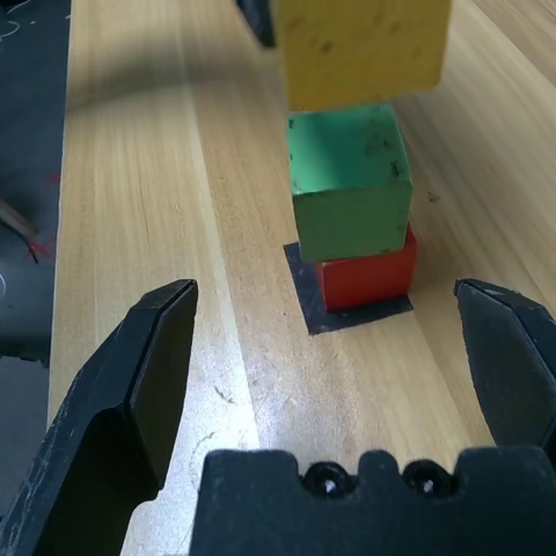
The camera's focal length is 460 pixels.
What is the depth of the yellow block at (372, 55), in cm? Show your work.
Physical size: about 3.9 cm
Edges: (282, 55), (443, 55)
Apparent size = 443 - 282 = 161 px
Depth = focal length * physical size / apparent size = 460 * 3.9 / 161 = 11.1 cm
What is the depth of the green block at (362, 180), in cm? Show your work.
Physical size: about 3.8 cm
Edges: (292, 189), (409, 175)
Apparent size = sqrt((409 - 292)^2 + (189 - 175)^2) = 118 px
Depth = focal length * physical size / apparent size = 460 * 3.8 / 118 = 14.8 cm
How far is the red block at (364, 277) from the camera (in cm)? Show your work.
Physical size: about 4.2 cm
Edges: (322, 294), (415, 257)
Apparent size = sqrt((415 - 322)^2 + (294 - 257)^2) = 100 px
Depth = focal length * physical size / apparent size = 460 * 4.2 / 100 = 19.3 cm
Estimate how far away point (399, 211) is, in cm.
15.9
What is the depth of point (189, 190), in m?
0.27
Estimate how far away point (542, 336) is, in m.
0.09
